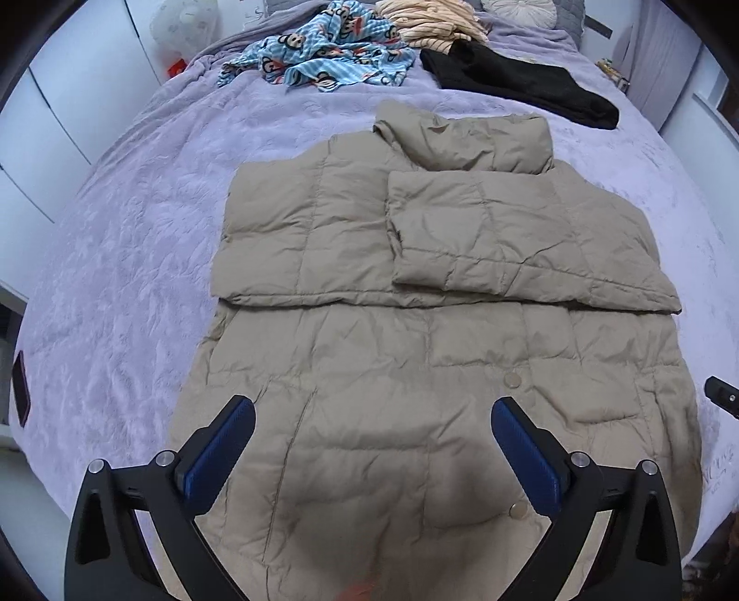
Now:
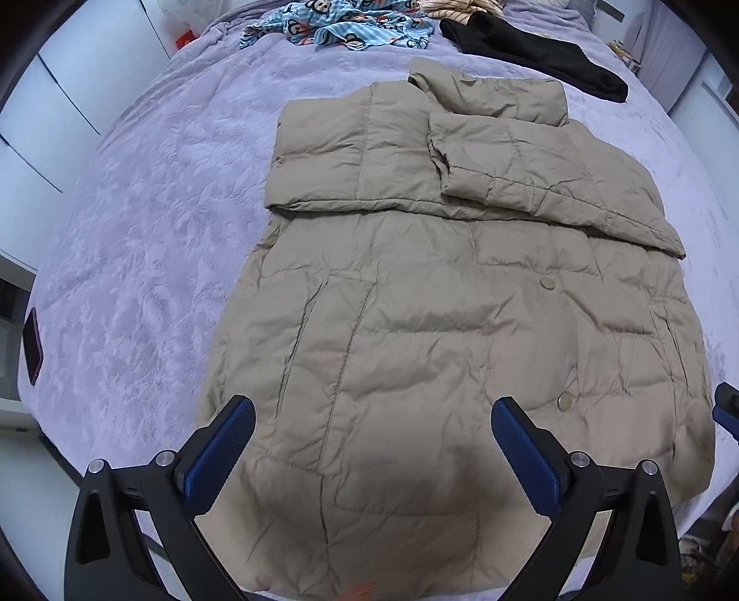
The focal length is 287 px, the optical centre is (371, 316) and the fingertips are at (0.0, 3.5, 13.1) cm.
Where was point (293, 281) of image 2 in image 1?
[235, 385]
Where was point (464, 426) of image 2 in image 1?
[400, 541]
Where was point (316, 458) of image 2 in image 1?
[261, 552]
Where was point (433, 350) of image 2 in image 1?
[368, 469]
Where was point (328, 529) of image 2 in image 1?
out of view
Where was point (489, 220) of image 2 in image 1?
[450, 305]
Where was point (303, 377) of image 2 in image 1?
[245, 483]
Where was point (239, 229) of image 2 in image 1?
[193, 313]
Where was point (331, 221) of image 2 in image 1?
[273, 316]
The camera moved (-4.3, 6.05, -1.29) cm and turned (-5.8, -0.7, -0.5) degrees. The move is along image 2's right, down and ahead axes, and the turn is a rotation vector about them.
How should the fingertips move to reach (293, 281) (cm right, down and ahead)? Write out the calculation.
Same point in image 1: (235, 385)
Lens distortion: too large to triangulate
Estimated depth ≈ 22.0 cm
Right of the camera ≈ -6.2 cm
Down from the camera ≈ -2.8 cm
Offset = (right, down, depth) - fingertips = (-6.2, -2.8, 22.0) - (0.0, 3.5, 13.1) = (-6.2, -6.3, 8.9) cm
Between the fingers? no
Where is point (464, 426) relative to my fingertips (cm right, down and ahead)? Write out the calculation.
Same point in image 1: (400, 541)
Lens distortion: too large to triangulate
Estimated depth ≈ 17.6 cm
Right of the camera ≈ 6.2 cm
Down from the camera ≈ 7.4 cm
Offset = (right, down, depth) - fingertips = (6.2, 7.4, 17.6) - (0.0, 3.5, 13.1) = (6.2, 3.9, 4.5) cm
Between the fingers? no
